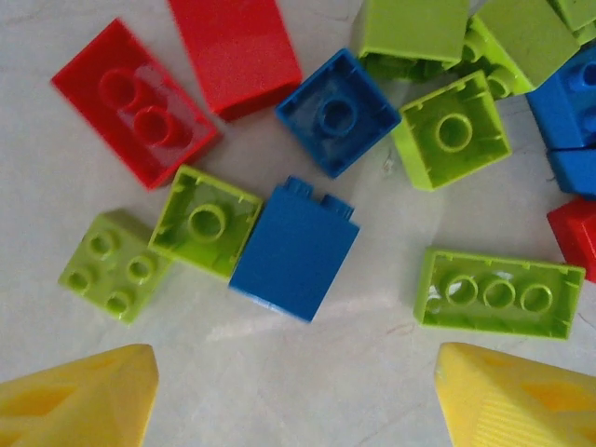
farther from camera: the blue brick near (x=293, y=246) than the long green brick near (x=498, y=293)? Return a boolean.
False

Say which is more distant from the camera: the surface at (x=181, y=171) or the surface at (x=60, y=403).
The surface at (x=181, y=171)

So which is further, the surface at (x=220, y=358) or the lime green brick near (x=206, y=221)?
The surface at (x=220, y=358)

